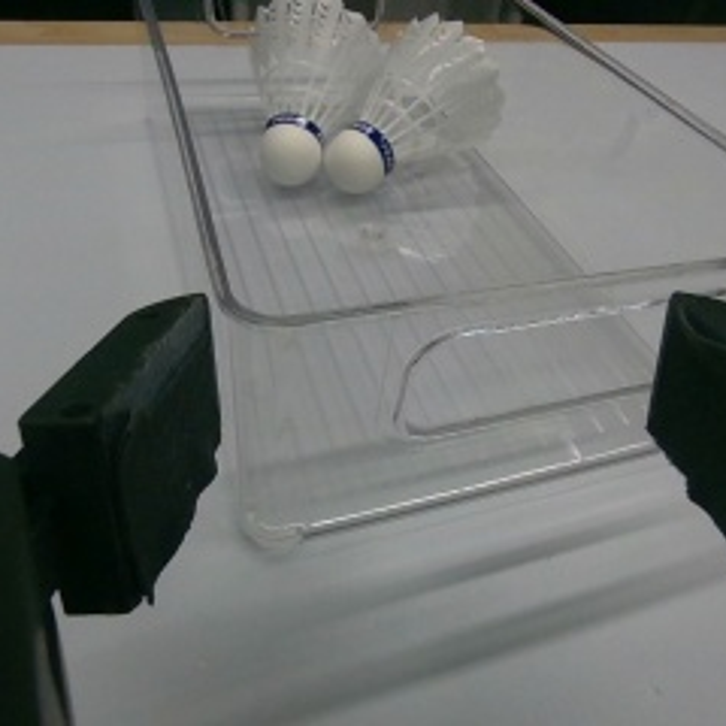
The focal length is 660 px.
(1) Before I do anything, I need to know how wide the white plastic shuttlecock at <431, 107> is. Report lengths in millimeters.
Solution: About 49mm.
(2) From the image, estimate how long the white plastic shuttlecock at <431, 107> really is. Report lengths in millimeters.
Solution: Approximately 70mm.
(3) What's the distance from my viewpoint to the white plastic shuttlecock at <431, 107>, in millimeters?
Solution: Estimated at 277mm.
